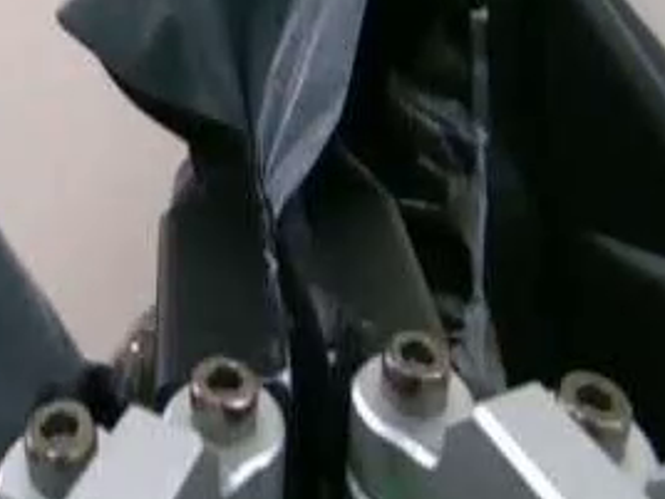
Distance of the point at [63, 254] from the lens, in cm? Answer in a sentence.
The distance from the camera to the point at [63, 254] comes out to 51.9 cm.
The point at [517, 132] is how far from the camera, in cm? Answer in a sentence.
The point at [517, 132] lies at roughly 39.2 cm from the camera.
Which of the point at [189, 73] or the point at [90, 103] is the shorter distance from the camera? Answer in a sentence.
Of the point at [189, 73] and the point at [90, 103], the shallower in depth is the point at [189, 73].
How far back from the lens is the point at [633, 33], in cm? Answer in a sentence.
The photo places the point at [633, 33] at a depth of 36.2 cm.
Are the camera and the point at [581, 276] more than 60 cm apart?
No.
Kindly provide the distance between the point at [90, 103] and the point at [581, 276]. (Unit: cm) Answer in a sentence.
From the point at [90, 103] to the point at [581, 276] it is 29.7 cm.
